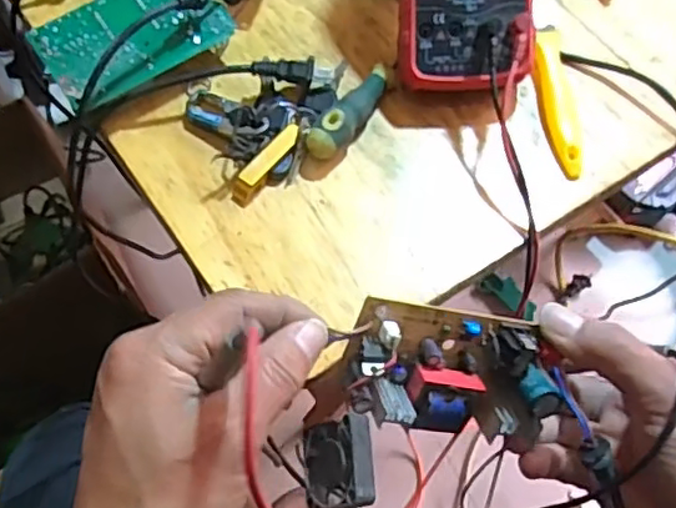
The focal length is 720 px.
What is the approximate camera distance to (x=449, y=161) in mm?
488

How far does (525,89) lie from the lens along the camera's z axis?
51.7 centimetres

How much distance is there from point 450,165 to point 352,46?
0.119m

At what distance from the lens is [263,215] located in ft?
1.535

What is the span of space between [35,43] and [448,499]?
71.4cm

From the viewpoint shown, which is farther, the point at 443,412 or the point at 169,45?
the point at 169,45

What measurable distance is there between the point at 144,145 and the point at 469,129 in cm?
22.0

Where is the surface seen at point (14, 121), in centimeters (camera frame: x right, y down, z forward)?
(-47.1, -19.0, 105.4)

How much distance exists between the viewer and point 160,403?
0.263 metres

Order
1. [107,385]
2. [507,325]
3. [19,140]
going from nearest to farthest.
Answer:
[107,385] < [507,325] < [19,140]

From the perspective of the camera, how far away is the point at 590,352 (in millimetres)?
323

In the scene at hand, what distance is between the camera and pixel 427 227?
1.533 ft

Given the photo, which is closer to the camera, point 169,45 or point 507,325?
point 507,325

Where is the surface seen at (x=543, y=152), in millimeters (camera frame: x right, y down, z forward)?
(136, -66, 496)

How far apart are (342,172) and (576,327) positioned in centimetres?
20.6

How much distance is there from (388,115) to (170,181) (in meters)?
0.155

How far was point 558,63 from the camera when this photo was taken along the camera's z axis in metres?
0.513

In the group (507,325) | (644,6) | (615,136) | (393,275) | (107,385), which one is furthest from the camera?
(644,6)

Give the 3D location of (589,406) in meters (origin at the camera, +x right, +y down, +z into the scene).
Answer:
(0.132, 0.081, 0.380)

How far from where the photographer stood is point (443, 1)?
1.564ft

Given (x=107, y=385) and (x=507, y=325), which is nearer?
(x=107, y=385)

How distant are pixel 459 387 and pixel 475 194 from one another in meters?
0.181

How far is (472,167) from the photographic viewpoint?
0.487 metres
